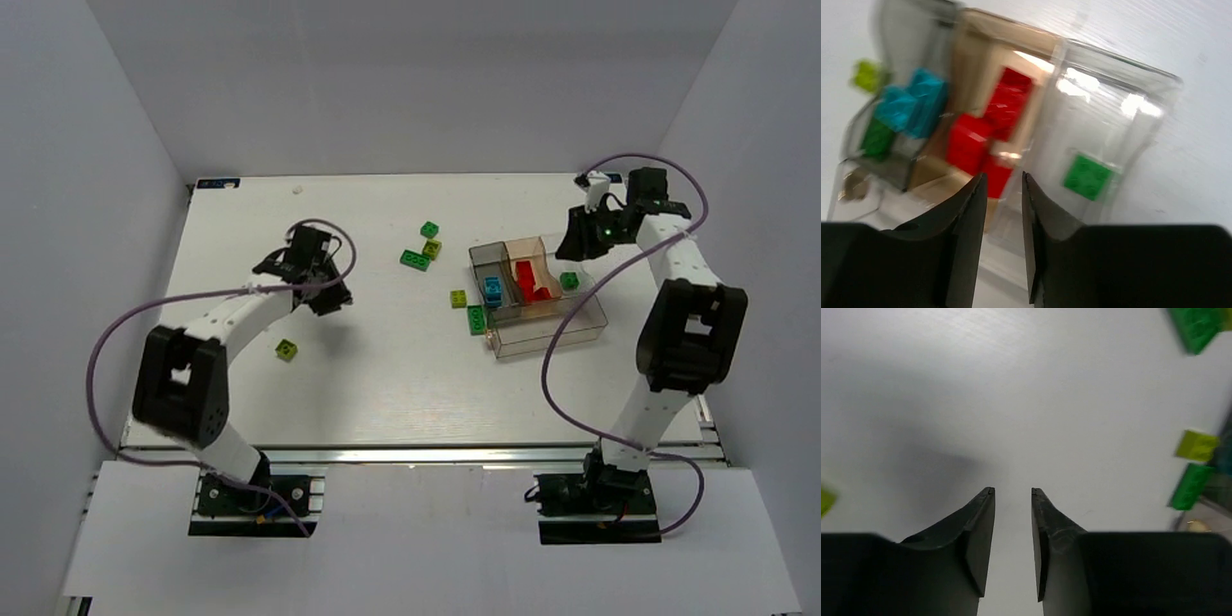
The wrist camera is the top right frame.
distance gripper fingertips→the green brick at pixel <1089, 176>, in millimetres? 102
